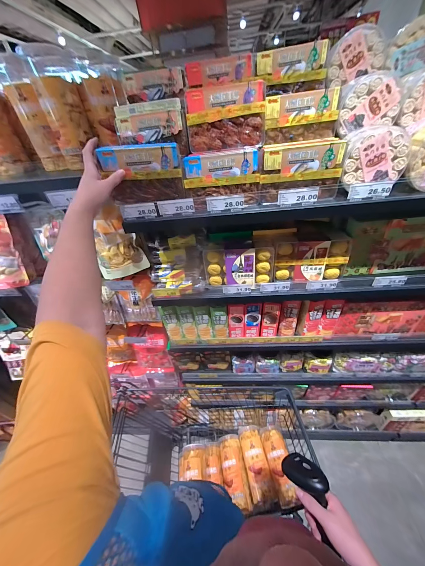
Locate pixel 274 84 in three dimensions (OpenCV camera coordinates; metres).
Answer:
(0.170, -0.547, 0.581)

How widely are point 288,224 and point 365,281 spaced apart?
29.9cm

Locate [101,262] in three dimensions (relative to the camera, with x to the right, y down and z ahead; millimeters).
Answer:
(-373, -69, 713)

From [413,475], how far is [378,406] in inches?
17.32

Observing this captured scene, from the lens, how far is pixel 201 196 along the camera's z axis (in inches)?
21.43

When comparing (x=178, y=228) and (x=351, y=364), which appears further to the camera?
(x=351, y=364)

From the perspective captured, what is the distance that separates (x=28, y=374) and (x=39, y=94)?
2.282 ft

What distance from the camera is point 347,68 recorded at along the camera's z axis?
54.9cm

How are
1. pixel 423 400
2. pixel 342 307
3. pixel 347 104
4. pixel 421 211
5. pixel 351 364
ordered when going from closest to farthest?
pixel 347 104
pixel 421 211
pixel 342 307
pixel 351 364
pixel 423 400

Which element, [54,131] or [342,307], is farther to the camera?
[342,307]

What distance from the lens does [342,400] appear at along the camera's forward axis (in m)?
1.179

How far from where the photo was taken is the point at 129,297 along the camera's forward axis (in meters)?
0.813

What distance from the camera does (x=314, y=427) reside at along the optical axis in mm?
1285

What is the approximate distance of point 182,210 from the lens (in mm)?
541

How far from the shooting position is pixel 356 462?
129.6 centimetres

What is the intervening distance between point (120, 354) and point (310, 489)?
0.961m

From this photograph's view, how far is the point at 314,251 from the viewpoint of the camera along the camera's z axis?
2.101 ft

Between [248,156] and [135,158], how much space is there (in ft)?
0.846

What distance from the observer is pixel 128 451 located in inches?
33.74

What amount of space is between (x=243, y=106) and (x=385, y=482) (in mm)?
1936

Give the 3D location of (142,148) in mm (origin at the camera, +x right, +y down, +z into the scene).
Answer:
(-151, -292, 459)

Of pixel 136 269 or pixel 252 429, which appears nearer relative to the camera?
pixel 136 269

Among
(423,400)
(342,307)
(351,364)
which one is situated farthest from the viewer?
(423,400)
